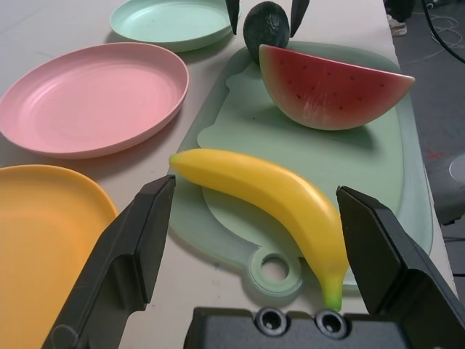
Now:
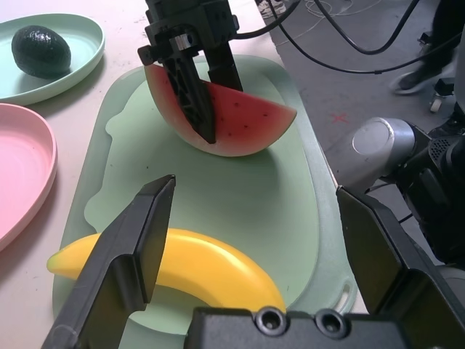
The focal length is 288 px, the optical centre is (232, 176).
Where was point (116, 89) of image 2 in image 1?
[240, 55]
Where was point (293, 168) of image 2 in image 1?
[387, 149]
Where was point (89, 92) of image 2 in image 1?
[217, 53]
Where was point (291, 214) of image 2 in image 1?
[375, 185]
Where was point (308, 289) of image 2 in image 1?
hidden
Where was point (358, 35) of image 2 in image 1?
out of view
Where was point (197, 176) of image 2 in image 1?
[295, 135]
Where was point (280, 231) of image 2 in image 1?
hidden
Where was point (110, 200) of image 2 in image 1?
[218, 135]
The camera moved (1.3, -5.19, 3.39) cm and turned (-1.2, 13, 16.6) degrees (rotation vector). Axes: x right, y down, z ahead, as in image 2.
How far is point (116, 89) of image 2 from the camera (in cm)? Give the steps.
Match in image 1: (240, 55)
Lens distortion: small
Corrected for the turn = (240, 55) rotated by (1.2, -13, -16.6) degrees = (137, 56)
Disparity in y = 56 - 89 = -33 px
Pixels from centre = 56 - 176 = -120 px
Depth = (focal length * move down - pixels from centre * move ahead) / disparity = (288 * (-5.19) - (-120) * 3.39) / (-33) = (-1494.72 - (-406.8)) / (-33) = -1087.92 / (-33) = 33.0 cm
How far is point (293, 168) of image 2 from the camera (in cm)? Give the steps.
Match in image 1: (387, 149)
Lens distortion: small
Corrected for the turn = (387, 149) rotated by (1.2, -13, -16.6) degrees = (299, 115)
Disparity in y = 115 - 168 = -53 px
Pixels from centre = 115 - 176 = -61 px
Depth = (focal length * move down - pixels from centre * move ahead) / disparity = (288 * (-5.19) - (-61) * 3.39) / (-53) = (-1494.72 - (-206.79)) / (-53) = -1287.93 / (-53) = 24.3 cm
